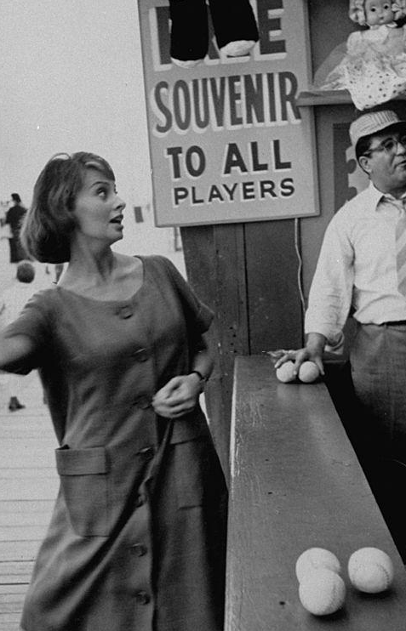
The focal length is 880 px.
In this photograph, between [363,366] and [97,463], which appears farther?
[363,366]

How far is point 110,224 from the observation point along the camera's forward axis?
194 centimetres

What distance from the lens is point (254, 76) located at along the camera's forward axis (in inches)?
129

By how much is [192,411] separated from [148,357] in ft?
0.52

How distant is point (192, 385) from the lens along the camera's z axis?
1.93m

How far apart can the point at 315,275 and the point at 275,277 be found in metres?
0.46

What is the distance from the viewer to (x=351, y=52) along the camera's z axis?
3.09 meters

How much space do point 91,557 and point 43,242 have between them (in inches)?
27.3

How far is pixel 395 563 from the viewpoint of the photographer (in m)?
1.22

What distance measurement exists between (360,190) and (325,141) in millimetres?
226

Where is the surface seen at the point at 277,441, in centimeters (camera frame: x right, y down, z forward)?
(17, 28, 195)

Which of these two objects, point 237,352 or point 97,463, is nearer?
point 97,463

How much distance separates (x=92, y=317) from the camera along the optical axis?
1878 mm

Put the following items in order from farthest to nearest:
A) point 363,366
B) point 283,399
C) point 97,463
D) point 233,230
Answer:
point 233,230 → point 363,366 → point 283,399 → point 97,463

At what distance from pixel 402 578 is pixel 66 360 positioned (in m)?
0.91

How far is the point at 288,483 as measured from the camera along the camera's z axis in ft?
5.40

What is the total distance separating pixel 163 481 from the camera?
6.25 ft

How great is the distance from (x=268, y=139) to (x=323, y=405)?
4.43 feet

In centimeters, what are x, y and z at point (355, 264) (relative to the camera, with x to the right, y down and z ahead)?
(50, -17, 288)

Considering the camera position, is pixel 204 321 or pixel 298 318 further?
pixel 298 318

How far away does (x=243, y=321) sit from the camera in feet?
11.1

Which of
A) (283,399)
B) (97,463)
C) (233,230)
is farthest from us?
(233,230)

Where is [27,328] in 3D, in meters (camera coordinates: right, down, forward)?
(-0.36, 0.03, 1.79)
